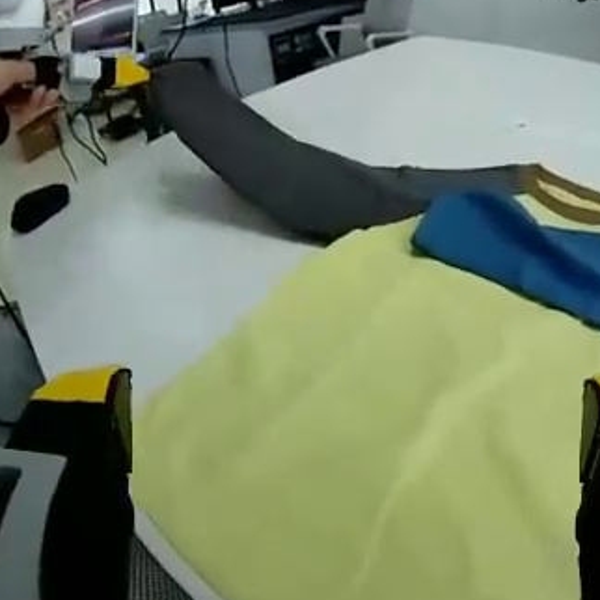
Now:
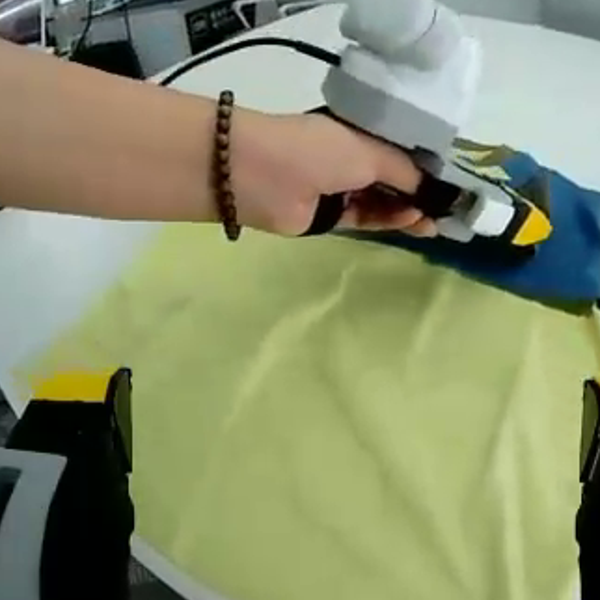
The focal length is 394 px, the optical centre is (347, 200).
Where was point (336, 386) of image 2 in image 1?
[508, 466]
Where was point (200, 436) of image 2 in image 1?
[350, 524]
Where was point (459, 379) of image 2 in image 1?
out of view
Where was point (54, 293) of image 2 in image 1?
[148, 332]
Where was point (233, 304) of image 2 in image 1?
[386, 370]
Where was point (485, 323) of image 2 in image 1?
out of view
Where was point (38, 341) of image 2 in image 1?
hidden
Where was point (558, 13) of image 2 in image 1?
out of view
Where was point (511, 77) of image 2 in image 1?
out of view
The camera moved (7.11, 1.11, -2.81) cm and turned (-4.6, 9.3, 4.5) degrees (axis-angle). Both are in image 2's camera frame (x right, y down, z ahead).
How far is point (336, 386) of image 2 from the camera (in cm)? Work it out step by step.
In image 1: (508, 466)
Lens distortion: too large to triangulate
Estimated depth ≈ 20.6 cm
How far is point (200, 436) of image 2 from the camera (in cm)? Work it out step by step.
In image 1: (350, 524)
Lens distortion: too large to triangulate
Estimated depth ≈ 18.0 cm
